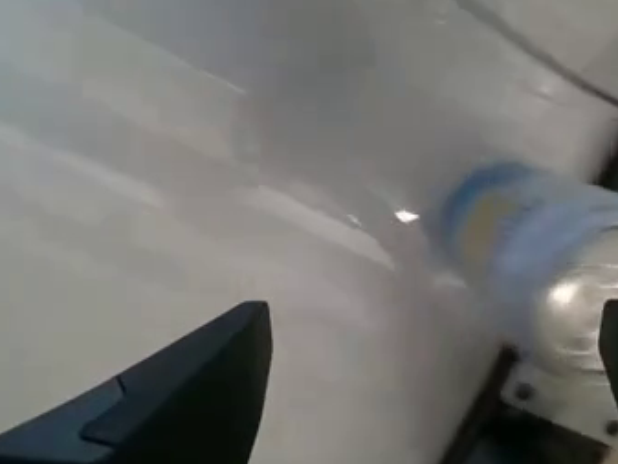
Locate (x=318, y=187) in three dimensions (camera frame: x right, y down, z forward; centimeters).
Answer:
(0.6, -2.2, 29.9)

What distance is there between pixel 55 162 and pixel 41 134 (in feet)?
0.046

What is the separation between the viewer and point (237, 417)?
0.300ft

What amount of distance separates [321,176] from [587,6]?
0.514 feet

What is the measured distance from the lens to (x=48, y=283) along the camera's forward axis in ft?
1.013

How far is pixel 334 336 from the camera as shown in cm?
31.6

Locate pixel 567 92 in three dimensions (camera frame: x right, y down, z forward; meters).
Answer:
(0.131, -0.071, 0.287)

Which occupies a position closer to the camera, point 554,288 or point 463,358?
point 554,288

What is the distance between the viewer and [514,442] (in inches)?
11.13

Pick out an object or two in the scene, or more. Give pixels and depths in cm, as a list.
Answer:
- blue-and-yellow can [569,268]: 18.4 cm

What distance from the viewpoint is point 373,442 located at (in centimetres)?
32.9

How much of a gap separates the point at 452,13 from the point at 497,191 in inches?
3.75

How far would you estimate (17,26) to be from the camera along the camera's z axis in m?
0.283

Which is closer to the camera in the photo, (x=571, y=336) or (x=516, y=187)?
(x=571, y=336)

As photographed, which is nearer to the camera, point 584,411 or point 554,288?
point 554,288

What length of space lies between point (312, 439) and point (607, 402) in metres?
0.160

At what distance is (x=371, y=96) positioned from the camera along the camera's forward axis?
0.289 meters

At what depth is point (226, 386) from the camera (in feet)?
0.284
